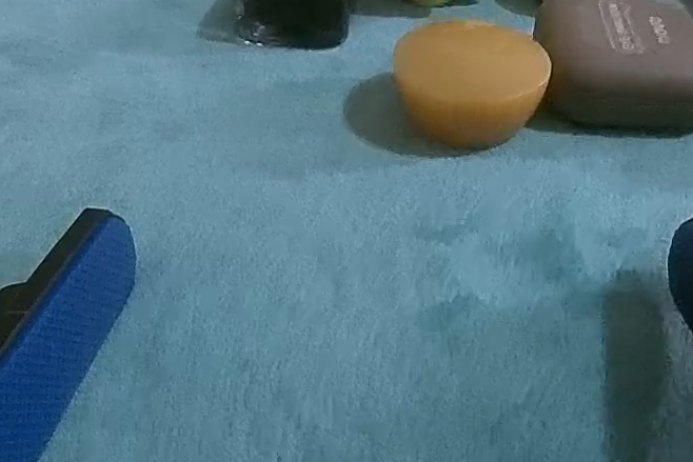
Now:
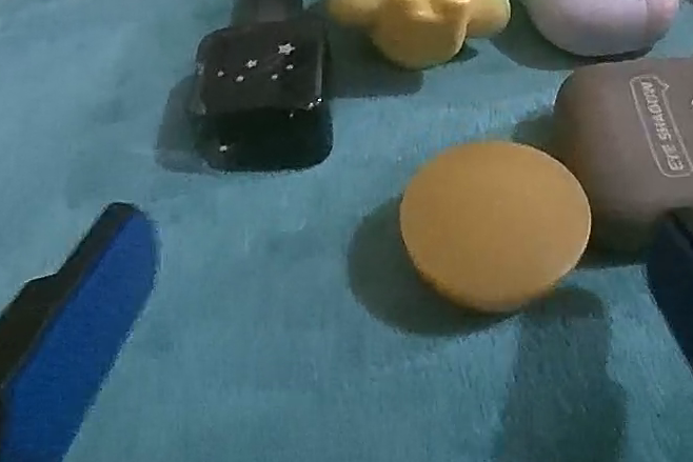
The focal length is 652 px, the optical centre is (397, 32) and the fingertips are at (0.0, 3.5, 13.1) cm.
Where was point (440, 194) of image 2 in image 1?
[426, 42]
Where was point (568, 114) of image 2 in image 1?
[543, 19]
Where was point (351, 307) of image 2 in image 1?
[341, 129]
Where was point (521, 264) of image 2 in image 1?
[486, 86]
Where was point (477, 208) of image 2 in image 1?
[455, 52]
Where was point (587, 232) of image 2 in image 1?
[546, 76]
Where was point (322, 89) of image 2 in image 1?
out of view
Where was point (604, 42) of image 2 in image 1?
out of view
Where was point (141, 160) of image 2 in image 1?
[185, 32]
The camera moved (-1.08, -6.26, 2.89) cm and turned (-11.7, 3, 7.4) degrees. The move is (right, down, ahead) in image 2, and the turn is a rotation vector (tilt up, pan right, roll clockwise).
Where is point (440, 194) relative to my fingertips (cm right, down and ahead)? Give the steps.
Match in image 1: (426, 42)
Lens distortion: small
Corrected for the turn = (426, 42) rotated by (11.7, -3, -7.4) degrees = (384, -94)
Parallax in y = -94 - 194 = -288 px
Pixels from centre = -94 - 32 = -126 px
Depth = (focal length * move down - pixels from centre * move ahead) / parallax = (652 * (-6.26) - (-126) * 2.89) / (-288) = (-4081.52 - (-364.14)) / (-288) = -3717.38 / (-288) = 12.9 cm
Right of the camera = (x - centre x) * depth / focal length = (440 - 397) * 12.9 / 652 = 0.9 cm
Down from the camera = (y - centre y) * depth / focal length = (194 - 32) * 12.9 / 652 = 3.2 cm
From the fingertips = (right, down, depth) - fingertips = (0.9, 3.2, 12.9) - (0.0, 3.5, 13.1) = (0.9, -0.3, -0.2) cm
If I closed now, would that point be between the fingertips? yes
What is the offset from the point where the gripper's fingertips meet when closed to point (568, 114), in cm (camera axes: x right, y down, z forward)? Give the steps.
Match in image 1: (543, 19)
Lens distortion: small
Corrected for the turn = (543, 19) rotated by (11.7, -3, -7.4) degrees = (499, -133)
Parallax in y = -133 - 114 = -247 px
Pixels from centre = -133 - 32 = -165 px
Depth = (focal length * move down - pixels from centre * move ahead) / parallax = (652 * (-6.26) - (-165) * 2.89) / (-247) = (-4081.52 - (-476.85)) / (-247) = -3604.67 / (-247) = 14.6 cm
Right of the camera = (x - centre x) * depth / focal length = (568 - 397) * 14.6 / 652 = 3.8 cm
Down from the camera = (y - centre y) * depth / focal length = (114 - 32) * 14.6 / 652 = 1.8 cm
From the fingertips = (right, down, depth) - fingertips = (3.8, 1.8, 14.6) - (0.0, 3.5, 13.1) = (3.8, -1.7, 1.5) cm
If I closed now, would that point be between the fingertips? no
